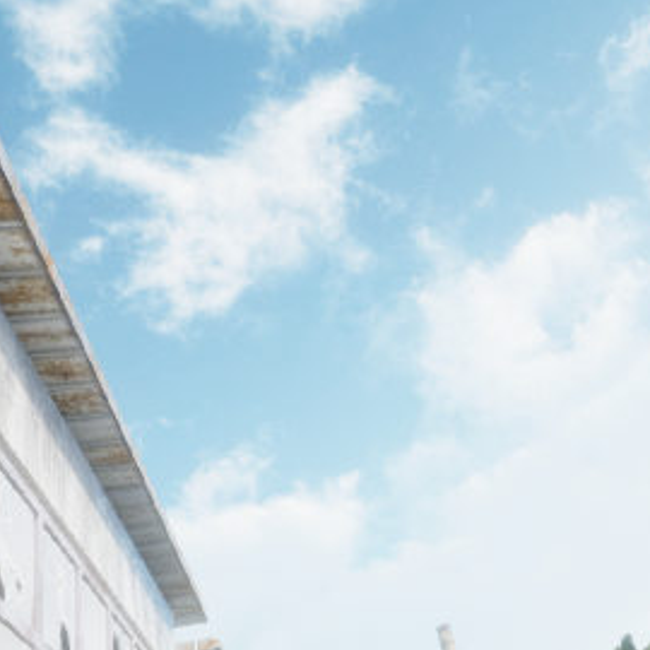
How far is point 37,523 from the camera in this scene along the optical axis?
6357 mm

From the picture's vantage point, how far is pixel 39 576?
6138mm

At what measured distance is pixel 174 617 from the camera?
11874 mm

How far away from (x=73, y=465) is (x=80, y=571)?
2.99ft

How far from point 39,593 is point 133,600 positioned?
10.6ft

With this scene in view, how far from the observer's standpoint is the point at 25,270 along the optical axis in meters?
5.86

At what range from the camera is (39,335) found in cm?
644

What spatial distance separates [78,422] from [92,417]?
0.46 feet

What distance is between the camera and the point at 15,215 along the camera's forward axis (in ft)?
17.9

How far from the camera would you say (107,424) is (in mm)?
7537

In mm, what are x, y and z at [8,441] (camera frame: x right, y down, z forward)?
(-2006, 782, 5771)

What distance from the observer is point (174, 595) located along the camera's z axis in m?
11.2

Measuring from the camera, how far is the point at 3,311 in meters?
6.19

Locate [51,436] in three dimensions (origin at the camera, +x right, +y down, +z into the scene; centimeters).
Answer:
(-208, 91, 690)

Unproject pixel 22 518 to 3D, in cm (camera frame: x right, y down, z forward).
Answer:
(-294, 200, 884)
